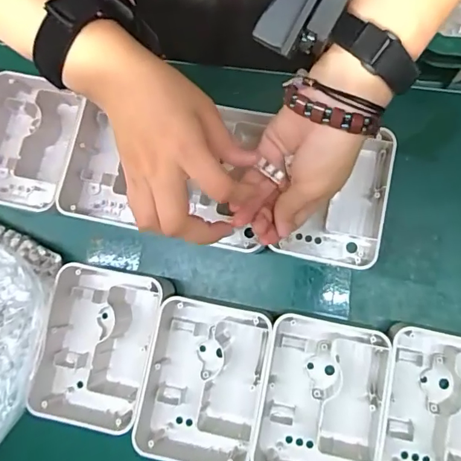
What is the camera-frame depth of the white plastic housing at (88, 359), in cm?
40.6
